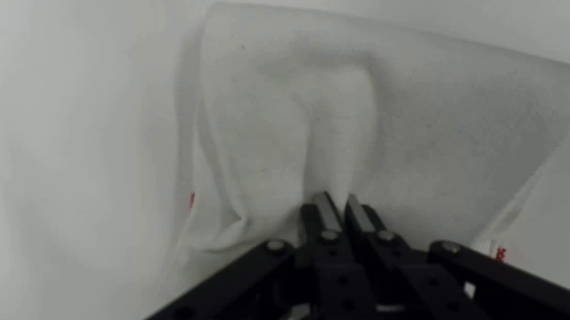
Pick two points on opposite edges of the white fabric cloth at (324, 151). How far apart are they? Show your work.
True size: about 14.2 cm
Edges: (195, 137), (536, 174)
Size in pixels = sqrt((536 - 195)^2 + (174 - 137)^2) = 343 px
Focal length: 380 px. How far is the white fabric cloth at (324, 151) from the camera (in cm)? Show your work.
Distance from the camera = focal length * true size / size in pixels = 380 * 14.2 / 343 = 15.7 cm
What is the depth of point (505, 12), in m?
0.16
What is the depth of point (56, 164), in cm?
18.8
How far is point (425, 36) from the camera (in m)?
0.15
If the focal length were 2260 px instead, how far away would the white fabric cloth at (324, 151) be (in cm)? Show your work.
Distance from the camera = focal length * true size / size in pixels = 2260 * 14.2 / 343 = 93.6 cm
